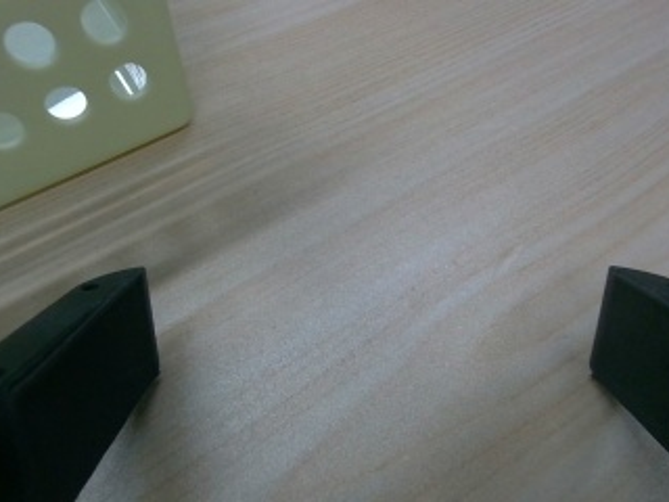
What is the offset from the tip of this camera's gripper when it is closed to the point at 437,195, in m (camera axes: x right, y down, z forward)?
(0.017, -0.022, 0.006)

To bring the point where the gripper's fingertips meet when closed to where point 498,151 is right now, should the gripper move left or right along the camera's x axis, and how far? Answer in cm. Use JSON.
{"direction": "right", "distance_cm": 3.6}

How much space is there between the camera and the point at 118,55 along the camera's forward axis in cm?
10.3

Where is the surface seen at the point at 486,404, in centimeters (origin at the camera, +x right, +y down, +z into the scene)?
(3.1, 3.1, 9.2)

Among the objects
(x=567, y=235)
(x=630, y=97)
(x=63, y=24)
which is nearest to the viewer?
(x=63, y=24)

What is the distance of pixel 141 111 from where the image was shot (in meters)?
0.117

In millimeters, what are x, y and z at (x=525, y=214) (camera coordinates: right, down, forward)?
(49, -9, 117)

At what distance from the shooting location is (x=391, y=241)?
112mm

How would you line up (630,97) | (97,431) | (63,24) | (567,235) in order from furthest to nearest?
(630,97), (567,235), (63,24), (97,431)

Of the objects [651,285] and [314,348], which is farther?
[314,348]

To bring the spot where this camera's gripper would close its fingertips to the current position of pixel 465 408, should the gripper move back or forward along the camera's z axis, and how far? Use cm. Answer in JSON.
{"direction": "back", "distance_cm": 2.2}

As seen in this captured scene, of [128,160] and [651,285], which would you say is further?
[128,160]

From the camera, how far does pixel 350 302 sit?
0.340 ft

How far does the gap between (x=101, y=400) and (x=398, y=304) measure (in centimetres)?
6.2

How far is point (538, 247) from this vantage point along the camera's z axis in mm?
111

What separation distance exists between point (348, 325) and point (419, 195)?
41 mm

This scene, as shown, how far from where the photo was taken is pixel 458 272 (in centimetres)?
10.8

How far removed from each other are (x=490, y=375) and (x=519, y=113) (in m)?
0.082

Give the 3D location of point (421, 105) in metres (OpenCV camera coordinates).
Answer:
(0.026, -0.044, 0.138)

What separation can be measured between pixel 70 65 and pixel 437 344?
100mm

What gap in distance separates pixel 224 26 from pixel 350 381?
0.429 feet

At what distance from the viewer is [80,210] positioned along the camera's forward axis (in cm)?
11.7

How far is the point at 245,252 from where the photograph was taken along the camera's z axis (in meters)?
0.110

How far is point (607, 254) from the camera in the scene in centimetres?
11.1

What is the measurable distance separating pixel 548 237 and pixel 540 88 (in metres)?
0.057

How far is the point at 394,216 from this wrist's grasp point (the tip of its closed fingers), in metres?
0.017

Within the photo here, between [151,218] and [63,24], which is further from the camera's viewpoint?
[151,218]
